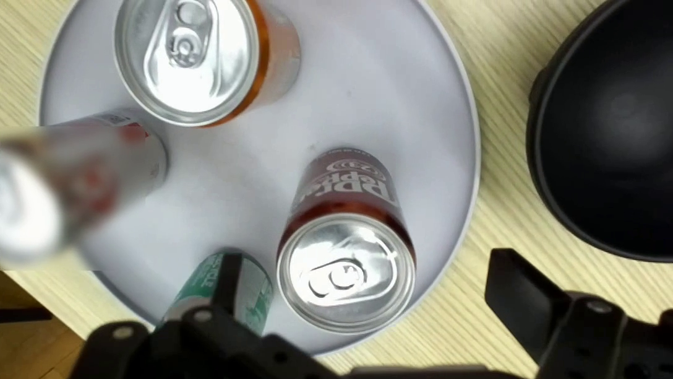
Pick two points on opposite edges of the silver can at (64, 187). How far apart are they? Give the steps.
True size ≈ 4.9 cm
Opposite edges: (35, 131), (85, 228)
Size in pixels = √((85 − 35)² + (228 − 131)²) = 109 px
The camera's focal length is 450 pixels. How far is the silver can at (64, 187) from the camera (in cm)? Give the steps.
Distance = focal length × true size / size in pixels = 450 × 4.9 / 109 = 20.2 cm
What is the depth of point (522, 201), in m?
0.262
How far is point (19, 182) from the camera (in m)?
0.189
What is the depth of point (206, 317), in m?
0.111
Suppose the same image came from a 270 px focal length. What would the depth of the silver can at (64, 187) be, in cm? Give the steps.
Distance = focal length × true size / size in pixels = 270 × 4.9 / 109 = 12.1 cm
